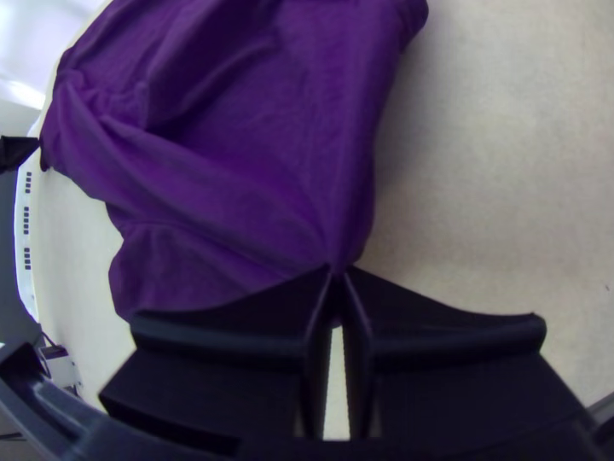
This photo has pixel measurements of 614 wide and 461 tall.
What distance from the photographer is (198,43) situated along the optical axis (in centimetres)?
15.7

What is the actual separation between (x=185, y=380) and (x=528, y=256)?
0.131 metres

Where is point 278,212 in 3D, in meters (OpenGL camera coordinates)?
(-0.014, 0.008, -0.140)

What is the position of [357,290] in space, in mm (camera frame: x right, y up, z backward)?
(12, -15, -72)

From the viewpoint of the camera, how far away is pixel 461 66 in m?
0.109

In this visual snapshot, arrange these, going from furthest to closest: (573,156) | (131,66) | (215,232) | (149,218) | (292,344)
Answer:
(131,66), (149,218), (215,232), (573,156), (292,344)

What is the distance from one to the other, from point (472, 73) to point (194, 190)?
0.531ft

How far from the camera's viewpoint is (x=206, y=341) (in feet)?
0.134

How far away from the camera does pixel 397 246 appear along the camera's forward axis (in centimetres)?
12.7

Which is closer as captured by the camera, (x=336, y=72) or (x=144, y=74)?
(x=336, y=72)

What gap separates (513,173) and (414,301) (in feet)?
0.286

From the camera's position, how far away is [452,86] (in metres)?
0.112

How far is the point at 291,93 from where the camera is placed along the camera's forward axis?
5.56 inches

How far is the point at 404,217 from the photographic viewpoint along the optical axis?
0.126 meters

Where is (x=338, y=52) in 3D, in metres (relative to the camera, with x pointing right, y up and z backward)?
(0.014, 0.087, -0.124)

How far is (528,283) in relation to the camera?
0.333ft

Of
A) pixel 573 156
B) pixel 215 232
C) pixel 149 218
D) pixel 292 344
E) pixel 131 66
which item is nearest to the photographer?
pixel 292 344

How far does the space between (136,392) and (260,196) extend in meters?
0.119

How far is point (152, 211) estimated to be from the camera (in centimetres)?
18.1

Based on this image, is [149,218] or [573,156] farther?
[149,218]

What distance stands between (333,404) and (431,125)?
0.508 ft

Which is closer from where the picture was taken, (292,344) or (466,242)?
(292,344)

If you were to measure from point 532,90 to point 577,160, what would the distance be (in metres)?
0.040
